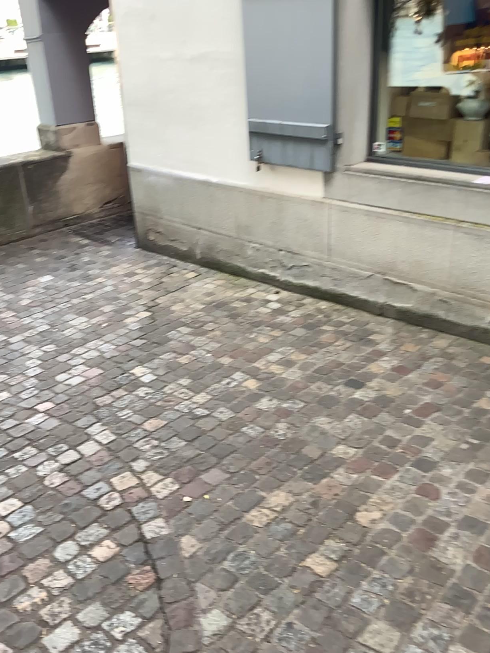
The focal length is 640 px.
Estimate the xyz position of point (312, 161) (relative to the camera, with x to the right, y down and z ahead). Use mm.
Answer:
(405, -991, 3811)

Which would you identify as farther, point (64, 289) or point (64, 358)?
point (64, 289)

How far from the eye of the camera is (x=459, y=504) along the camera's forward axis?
226cm

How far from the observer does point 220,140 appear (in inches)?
171

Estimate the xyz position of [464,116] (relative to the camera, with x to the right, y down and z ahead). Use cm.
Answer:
(129, -124, 373)

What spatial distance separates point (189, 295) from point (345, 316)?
114 centimetres

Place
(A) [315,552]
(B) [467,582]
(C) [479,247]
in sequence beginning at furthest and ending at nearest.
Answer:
1. (C) [479,247]
2. (A) [315,552]
3. (B) [467,582]

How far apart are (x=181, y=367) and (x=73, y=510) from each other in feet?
3.93

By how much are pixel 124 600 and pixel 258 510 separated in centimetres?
58

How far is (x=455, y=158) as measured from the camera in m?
3.77

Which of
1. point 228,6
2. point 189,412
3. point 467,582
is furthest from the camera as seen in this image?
point 228,6

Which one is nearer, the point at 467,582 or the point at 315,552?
the point at 467,582

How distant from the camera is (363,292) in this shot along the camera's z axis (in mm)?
3912

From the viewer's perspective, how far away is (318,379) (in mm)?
3216

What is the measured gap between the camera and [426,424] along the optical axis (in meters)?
2.77

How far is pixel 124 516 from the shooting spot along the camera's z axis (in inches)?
92.0

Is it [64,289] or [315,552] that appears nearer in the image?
[315,552]

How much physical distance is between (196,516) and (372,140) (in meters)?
2.66

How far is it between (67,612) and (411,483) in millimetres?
1287

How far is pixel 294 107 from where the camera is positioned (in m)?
3.74

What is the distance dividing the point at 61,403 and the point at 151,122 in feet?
8.30

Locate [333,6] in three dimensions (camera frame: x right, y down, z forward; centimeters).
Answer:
(47, -170, 337)

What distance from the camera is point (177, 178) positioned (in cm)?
477
